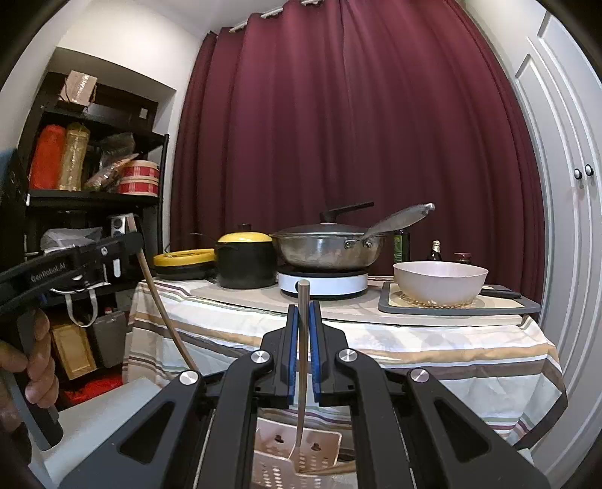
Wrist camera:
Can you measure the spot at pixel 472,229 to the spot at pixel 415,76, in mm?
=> They're about 693 mm apart.
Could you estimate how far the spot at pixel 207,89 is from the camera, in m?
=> Maybe 1.004 m.
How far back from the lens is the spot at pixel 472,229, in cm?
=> The depth is 71.2 cm.
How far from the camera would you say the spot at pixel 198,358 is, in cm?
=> It's 53.3 cm away.
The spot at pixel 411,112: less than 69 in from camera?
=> Yes
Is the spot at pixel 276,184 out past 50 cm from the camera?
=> Yes
